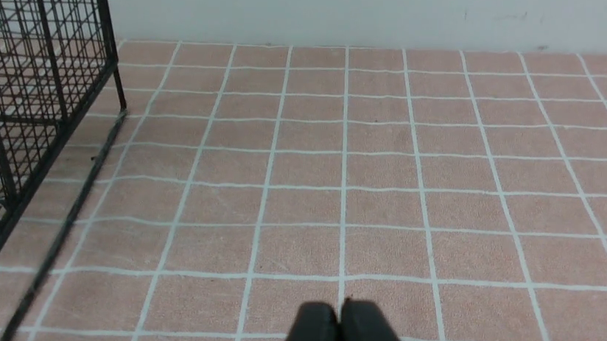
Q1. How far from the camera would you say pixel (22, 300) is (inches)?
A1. 14

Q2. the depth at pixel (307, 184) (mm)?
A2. 433

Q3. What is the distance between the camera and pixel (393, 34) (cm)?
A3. 59

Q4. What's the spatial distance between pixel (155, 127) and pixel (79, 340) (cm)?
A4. 20

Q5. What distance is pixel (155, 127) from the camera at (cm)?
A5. 49

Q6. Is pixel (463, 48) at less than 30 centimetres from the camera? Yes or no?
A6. No

